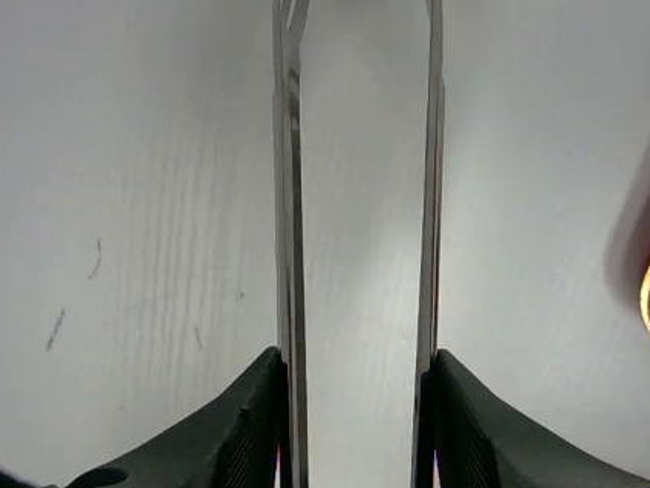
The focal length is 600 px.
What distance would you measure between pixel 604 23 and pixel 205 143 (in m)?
0.156

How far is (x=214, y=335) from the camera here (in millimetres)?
268

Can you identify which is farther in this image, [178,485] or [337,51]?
[337,51]

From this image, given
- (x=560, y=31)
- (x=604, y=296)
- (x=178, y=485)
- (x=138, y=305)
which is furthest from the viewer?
(x=138, y=305)

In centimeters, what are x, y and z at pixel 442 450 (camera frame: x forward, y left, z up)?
(11.0, -2.2, -3.9)

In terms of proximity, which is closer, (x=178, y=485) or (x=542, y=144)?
(x=178, y=485)

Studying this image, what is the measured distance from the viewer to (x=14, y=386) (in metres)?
0.285

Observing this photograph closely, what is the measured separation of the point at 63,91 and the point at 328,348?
0.484 feet

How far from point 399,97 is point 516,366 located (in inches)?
4.95

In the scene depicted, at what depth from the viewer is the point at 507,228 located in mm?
241

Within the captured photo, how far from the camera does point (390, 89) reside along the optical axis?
0.759 feet

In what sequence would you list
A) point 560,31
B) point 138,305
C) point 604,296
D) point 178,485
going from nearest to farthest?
1. point 178,485
2. point 560,31
3. point 604,296
4. point 138,305

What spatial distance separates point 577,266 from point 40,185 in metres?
0.224

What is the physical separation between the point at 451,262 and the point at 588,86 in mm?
85

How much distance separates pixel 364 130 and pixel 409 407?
4.91 inches

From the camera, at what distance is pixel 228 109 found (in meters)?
0.240

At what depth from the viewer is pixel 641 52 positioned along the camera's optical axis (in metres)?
0.218

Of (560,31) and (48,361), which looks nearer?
(560,31)

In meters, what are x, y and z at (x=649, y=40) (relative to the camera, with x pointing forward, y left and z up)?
(0.217, -0.119, 0.075)

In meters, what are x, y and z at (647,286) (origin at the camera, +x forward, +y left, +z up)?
(0.226, -0.127, -0.017)

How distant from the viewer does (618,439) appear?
263mm

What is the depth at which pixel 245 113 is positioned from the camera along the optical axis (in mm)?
239

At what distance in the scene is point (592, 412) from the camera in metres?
0.260
